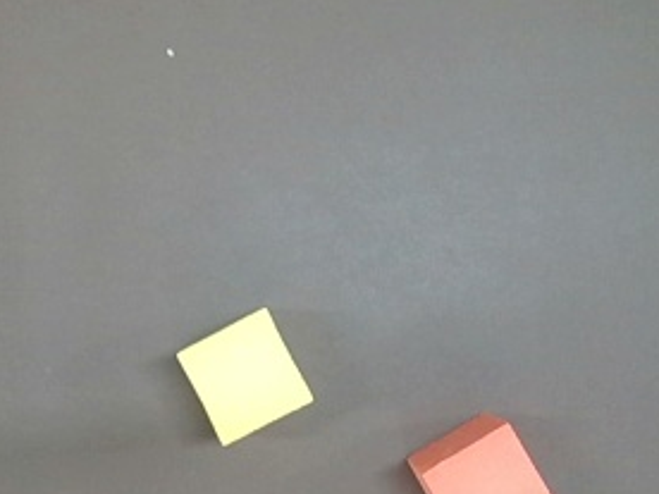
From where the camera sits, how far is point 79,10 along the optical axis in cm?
60.5

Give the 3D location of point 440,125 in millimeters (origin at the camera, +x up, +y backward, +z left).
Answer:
(77, -623, -69)

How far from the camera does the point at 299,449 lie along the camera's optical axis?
1.956 feet

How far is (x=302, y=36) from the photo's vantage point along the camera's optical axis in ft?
2.029

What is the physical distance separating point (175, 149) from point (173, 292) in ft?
0.304

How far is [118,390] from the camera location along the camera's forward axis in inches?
23.10

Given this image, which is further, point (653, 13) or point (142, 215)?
point (653, 13)

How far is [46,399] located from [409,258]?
0.832 feet

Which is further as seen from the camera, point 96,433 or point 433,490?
point 96,433

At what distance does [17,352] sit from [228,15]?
257 millimetres

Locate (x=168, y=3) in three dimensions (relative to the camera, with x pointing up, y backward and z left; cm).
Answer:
(15.6, -61.1, 10.5)

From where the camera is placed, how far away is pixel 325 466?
0.597m

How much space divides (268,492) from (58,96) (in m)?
0.292

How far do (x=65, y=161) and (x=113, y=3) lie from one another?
0.106 meters

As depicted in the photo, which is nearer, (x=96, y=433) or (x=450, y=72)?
(x=96, y=433)

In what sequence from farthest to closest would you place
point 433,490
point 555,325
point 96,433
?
point 555,325, point 96,433, point 433,490

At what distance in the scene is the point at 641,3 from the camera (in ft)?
2.106

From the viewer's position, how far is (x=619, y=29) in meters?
0.639

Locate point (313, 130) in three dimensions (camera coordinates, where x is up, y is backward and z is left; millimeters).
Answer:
(74, -614, 12)

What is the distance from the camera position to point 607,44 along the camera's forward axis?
25.10 inches

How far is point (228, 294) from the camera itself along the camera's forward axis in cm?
60.0

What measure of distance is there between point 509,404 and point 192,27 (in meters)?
0.320

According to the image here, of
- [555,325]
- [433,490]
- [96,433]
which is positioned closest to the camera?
[433,490]
